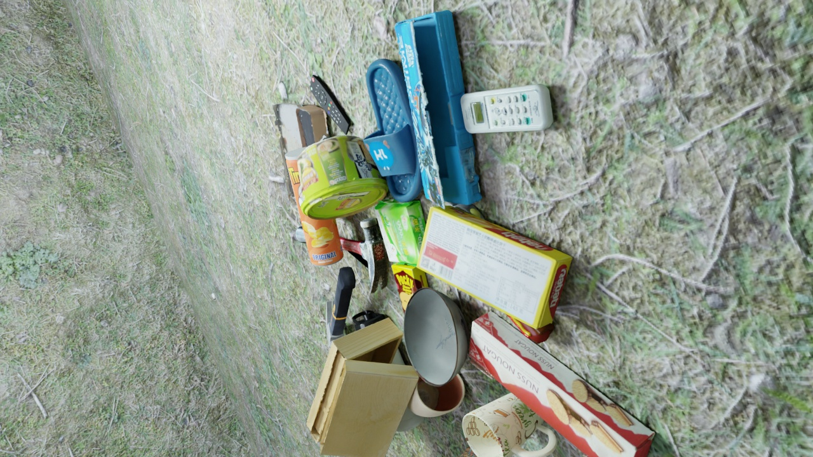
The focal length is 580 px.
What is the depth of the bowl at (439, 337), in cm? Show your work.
Edges: (435, 289), (435, 386)
True size across the line of sight ≈ 15.1 cm
Size in pixels = 386 − 289 = 97 px
Depth = focal length × true size ÷ size in pixels = 580 × 15.1 ÷ 97 = 90.3 cm
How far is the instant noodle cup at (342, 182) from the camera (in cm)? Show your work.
Edges: (298, 188), (388, 188)
True size across the line of sight ≈ 14.5 cm
Size in pixels = 388 − 298 = 90 px
Depth = focal length × true size ÷ size in pixels = 580 × 14.5 ÷ 90 = 93.4 cm
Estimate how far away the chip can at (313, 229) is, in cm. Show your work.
Edges: (300, 147), (328, 265)
True size across the line of sight ≈ 21.8 cm
Size in pixels = √((328 − 300)² + (265 − 147)²) = 121 px
Depth = focal length × true size ÷ size in pixels = 580 × 21.8 ÷ 121 = 104.5 cm
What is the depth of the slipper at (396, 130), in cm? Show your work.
Edges: (379, 59), (400, 202)
True size across the line of sight ≈ 21.2 cm
Size in pixels = √((400 − 379)² + (202 − 59)²) = 145 px
Depth = focal length × true size ÷ size in pixels = 580 × 21.2 ÷ 145 = 84.8 cm
